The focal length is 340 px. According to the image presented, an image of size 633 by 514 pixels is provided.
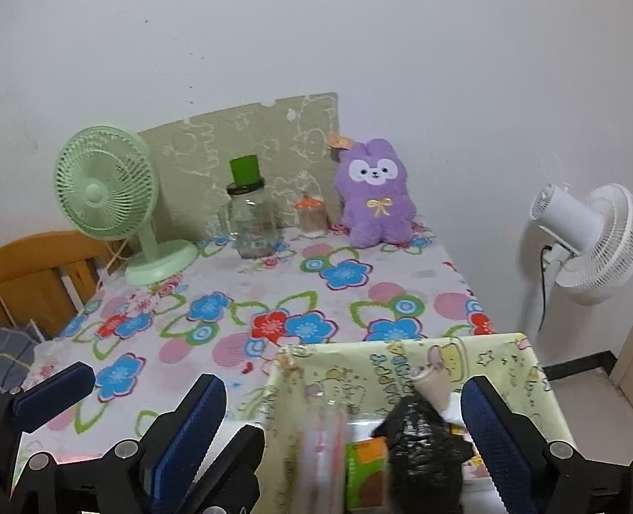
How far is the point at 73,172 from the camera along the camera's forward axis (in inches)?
18.44

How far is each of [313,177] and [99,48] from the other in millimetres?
622

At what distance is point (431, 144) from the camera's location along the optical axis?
0.67 metres

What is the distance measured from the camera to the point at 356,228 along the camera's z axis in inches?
23.99

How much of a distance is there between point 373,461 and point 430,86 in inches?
26.81

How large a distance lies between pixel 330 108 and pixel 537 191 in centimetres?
53.3

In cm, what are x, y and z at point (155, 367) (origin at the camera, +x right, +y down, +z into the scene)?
(-21.6, 14.0, 39.5)

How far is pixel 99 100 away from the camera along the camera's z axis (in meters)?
0.62

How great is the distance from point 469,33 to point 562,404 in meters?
1.25

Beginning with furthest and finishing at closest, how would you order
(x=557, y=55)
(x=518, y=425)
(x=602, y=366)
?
(x=602, y=366) → (x=557, y=55) → (x=518, y=425)

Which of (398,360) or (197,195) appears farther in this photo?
(197,195)

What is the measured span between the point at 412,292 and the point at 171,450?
0.44 meters

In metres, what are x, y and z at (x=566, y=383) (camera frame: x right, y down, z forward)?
(0.992, 0.488, 1.011)

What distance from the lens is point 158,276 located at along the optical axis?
24.57 inches

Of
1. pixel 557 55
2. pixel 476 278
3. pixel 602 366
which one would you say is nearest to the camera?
pixel 557 55

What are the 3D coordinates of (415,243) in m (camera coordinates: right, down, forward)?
(0.182, -0.026, 0.607)

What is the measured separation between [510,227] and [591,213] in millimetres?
231

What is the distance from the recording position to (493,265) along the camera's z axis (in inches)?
31.34

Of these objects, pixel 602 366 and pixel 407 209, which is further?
pixel 602 366

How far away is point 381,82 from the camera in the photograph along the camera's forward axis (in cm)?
62.1

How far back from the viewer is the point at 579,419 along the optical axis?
854 millimetres

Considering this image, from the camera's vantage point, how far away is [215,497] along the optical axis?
79 millimetres
